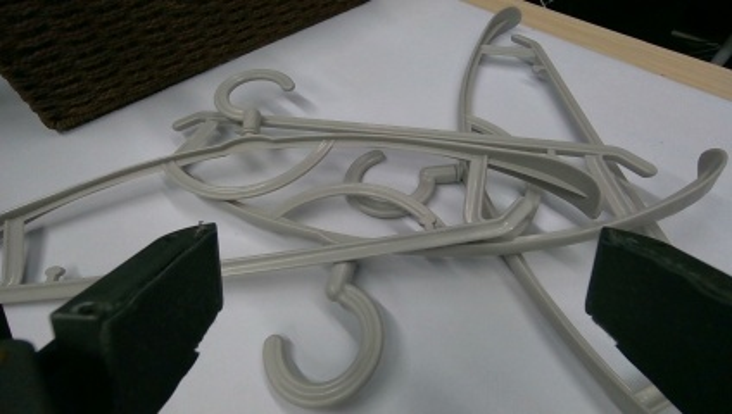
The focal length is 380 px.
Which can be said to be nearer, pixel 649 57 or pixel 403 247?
pixel 403 247

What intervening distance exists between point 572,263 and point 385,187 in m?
0.126

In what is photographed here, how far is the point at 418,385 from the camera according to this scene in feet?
0.620

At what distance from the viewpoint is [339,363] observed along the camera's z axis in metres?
0.198

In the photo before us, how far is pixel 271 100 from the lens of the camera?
33.8 cm

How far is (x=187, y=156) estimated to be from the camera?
0.940 feet

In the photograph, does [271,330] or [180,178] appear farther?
[180,178]

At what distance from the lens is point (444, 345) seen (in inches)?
7.89

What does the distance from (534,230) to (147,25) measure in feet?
1.129

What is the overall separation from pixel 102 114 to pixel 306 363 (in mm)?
289

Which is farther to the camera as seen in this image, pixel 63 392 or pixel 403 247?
pixel 403 247

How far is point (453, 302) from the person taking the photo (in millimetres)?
215

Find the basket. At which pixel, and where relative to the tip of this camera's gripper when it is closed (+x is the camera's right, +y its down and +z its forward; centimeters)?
(130,43), offset (-20.5, -14.2, 19.8)

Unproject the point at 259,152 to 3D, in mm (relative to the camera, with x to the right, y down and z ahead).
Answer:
(-84, -43, 297)

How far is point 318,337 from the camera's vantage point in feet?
0.677

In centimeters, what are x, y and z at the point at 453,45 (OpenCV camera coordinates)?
(9.1, -16.7, 38.8)

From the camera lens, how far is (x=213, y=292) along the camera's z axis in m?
0.084

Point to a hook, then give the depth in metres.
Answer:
(359,373), 0.192 metres

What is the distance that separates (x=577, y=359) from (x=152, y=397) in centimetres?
20.1
